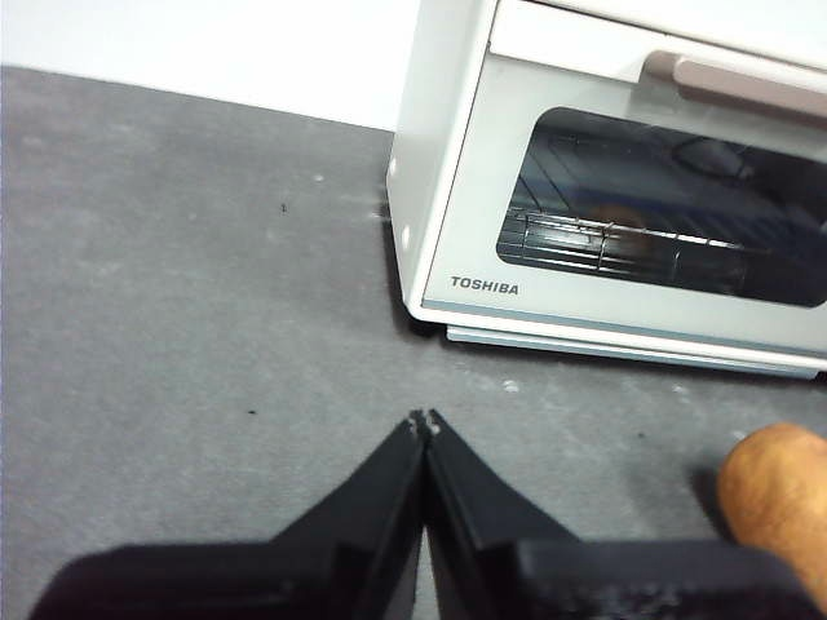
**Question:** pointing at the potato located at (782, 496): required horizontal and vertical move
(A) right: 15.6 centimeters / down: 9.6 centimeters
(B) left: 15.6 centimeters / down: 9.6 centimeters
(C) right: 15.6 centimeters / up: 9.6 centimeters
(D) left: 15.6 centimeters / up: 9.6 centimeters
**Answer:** A

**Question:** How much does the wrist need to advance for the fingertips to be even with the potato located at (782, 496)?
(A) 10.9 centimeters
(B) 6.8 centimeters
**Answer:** A

